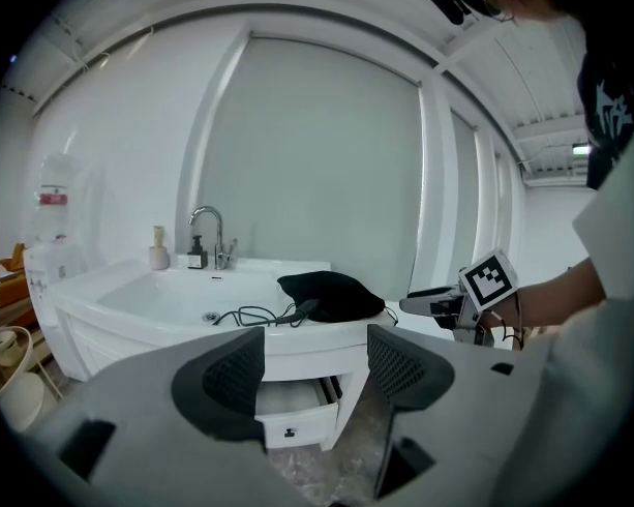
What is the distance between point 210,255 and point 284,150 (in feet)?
2.247

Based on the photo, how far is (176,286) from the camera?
1.646 ft

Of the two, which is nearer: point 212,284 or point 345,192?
point 212,284

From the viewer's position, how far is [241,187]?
752 millimetres

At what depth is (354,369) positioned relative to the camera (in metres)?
0.336

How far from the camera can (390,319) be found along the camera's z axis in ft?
1.136

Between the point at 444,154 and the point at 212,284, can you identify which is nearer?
the point at 212,284

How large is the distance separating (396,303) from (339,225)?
0.613 meters

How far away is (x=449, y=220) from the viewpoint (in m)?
0.977

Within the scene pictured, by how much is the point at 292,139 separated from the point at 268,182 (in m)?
0.305

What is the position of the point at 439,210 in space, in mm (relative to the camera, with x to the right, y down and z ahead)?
(914, -318, 977)

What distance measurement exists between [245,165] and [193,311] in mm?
760

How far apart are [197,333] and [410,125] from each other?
5.748 feet

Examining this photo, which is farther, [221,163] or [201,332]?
[221,163]

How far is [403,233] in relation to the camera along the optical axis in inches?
42.02

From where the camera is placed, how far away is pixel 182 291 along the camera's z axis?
1.675 feet

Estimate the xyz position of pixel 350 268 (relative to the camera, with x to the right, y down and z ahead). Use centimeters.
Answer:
(21.2, 9.6, 98.5)

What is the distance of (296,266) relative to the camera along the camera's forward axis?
74.8cm

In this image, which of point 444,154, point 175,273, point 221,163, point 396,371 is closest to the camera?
point 396,371

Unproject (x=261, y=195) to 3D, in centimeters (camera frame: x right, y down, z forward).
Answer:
(-30.2, -31.6, 78.6)

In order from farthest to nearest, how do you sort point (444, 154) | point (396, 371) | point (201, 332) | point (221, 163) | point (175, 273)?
1. point (444, 154)
2. point (221, 163)
3. point (175, 273)
4. point (201, 332)
5. point (396, 371)

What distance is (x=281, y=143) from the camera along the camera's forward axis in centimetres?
77.0

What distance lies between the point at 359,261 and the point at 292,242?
44.8 centimetres
